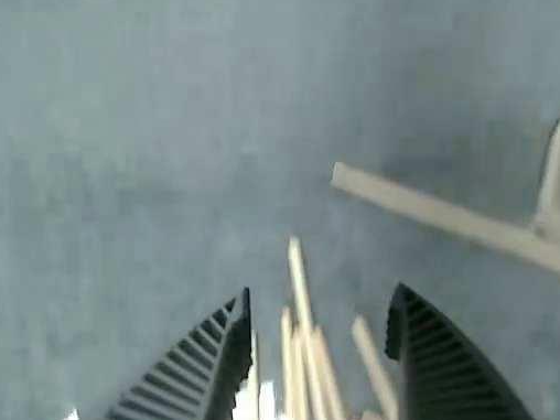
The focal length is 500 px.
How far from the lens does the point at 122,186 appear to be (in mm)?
277

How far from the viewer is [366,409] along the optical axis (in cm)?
25.8

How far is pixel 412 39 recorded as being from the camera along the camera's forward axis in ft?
0.895

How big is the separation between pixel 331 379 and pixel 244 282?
2.71 inches

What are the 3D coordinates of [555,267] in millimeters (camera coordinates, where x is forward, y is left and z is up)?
(256, -143, -30)

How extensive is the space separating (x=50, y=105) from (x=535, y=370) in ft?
0.979

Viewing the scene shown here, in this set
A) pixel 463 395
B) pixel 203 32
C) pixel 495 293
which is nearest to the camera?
pixel 463 395

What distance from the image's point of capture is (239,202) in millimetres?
272

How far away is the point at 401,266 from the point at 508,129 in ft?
0.302

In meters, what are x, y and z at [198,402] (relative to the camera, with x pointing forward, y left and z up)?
(0.088, 0.014, -0.034)

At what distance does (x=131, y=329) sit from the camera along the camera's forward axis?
0.888 feet

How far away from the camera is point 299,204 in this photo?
26.9 centimetres

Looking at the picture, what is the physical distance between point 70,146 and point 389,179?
0.177m

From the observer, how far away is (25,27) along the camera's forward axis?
0.291 m

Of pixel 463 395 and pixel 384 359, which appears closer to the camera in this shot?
pixel 463 395

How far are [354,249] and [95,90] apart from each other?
0.554 feet

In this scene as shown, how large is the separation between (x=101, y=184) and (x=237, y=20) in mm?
118

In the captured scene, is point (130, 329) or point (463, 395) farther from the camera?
point (130, 329)

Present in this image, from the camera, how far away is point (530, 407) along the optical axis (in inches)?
9.96

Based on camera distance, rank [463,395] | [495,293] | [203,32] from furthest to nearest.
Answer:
[203,32] > [495,293] > [463,395]

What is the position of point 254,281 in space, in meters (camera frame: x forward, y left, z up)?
(0.268, 0.014, -0.039)

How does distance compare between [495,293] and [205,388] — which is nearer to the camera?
[205,388]

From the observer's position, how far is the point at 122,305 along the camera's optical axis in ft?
0.892
